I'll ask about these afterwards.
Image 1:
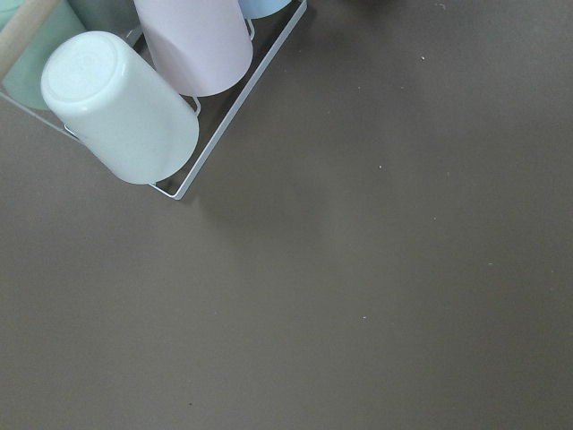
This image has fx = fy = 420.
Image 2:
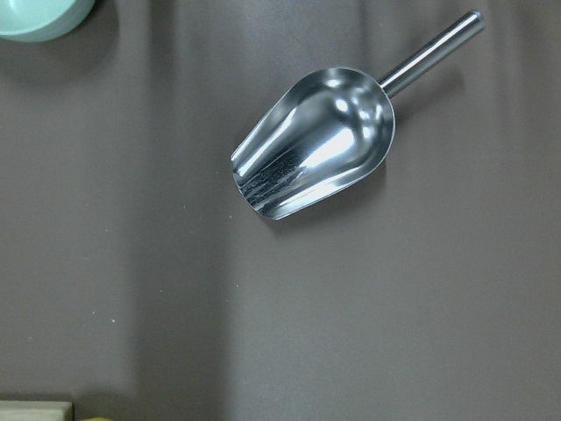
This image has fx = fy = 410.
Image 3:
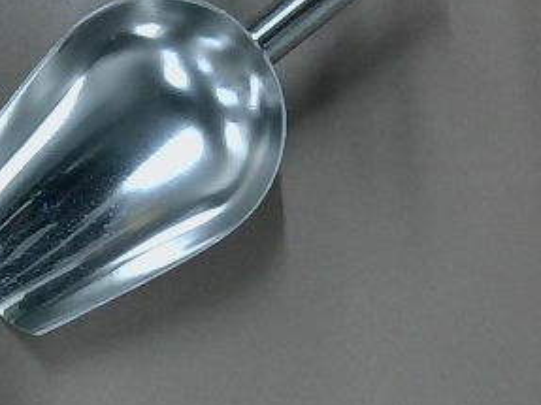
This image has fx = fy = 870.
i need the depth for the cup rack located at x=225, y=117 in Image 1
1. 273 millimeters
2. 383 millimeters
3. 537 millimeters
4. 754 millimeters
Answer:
2
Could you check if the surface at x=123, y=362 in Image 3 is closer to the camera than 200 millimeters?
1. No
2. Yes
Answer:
1
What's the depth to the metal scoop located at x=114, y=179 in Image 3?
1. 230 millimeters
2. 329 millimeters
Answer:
2
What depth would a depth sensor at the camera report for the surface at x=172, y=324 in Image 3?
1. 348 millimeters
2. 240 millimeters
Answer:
1
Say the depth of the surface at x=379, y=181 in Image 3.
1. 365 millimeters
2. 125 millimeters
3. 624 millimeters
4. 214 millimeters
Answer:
1
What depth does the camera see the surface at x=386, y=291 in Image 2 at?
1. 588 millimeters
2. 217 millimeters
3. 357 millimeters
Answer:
3
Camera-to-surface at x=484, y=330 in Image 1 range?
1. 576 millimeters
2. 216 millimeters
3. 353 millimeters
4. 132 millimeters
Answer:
3
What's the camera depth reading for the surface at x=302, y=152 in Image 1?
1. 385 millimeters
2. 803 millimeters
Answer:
1
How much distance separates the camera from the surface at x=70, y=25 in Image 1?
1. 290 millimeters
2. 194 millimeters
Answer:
1
